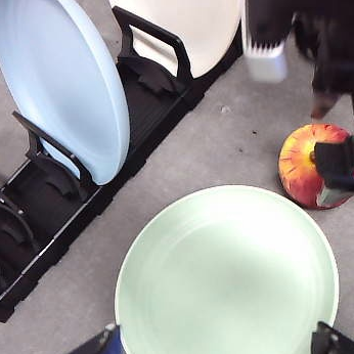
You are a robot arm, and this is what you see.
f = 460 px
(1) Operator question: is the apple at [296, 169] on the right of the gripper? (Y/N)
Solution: Y.
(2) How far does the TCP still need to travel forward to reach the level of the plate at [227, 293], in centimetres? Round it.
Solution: 27 centimetres.
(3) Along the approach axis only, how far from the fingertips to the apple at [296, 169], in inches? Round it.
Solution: 11 inches.
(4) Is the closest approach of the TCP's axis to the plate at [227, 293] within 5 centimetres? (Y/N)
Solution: N.
